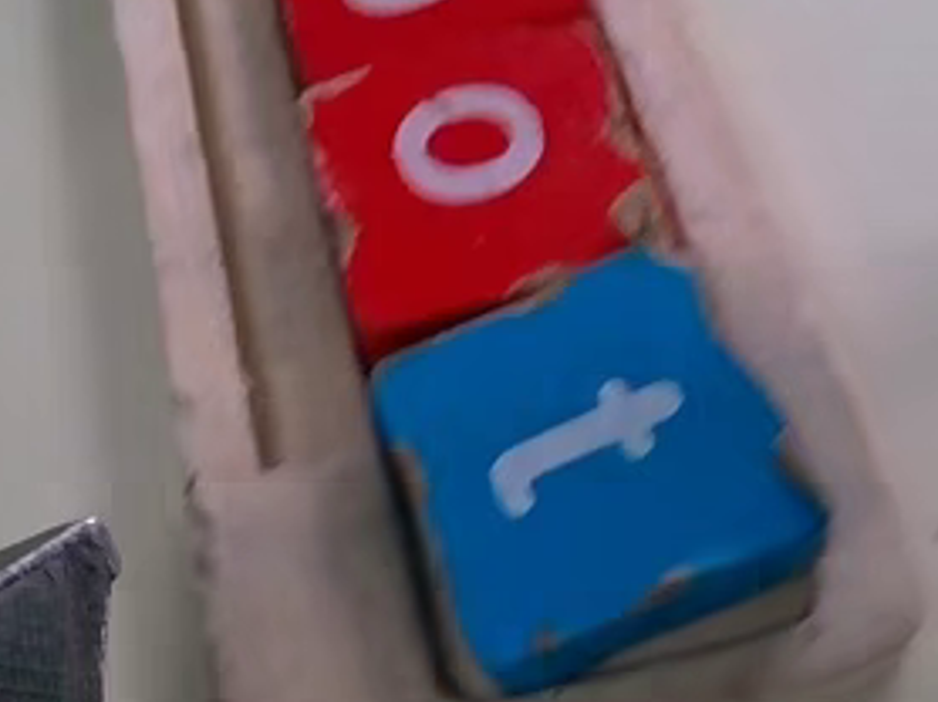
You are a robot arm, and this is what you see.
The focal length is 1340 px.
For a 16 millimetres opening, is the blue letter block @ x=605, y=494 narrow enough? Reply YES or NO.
NO

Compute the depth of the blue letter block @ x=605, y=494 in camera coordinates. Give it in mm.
112

